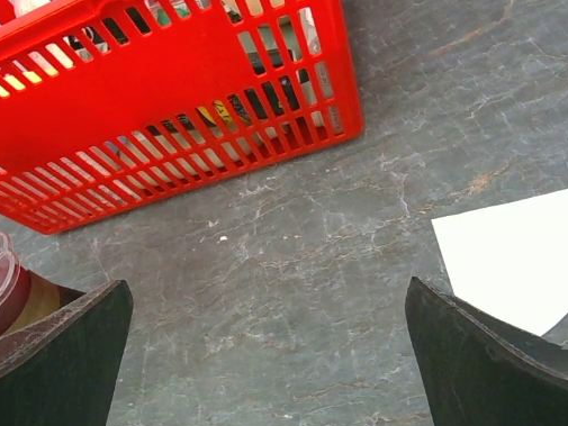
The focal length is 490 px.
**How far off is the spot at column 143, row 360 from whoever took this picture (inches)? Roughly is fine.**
That's 16in.

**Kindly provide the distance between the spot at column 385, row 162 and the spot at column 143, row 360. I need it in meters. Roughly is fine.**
Around 0.28m.

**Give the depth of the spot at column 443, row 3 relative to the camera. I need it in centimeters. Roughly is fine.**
Close to 53cm.

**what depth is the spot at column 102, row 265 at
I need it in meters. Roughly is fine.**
Depth: 0.50m.

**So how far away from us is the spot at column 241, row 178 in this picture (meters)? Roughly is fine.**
Roughly 0.50m from the viewpoint.

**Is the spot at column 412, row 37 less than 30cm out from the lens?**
nope

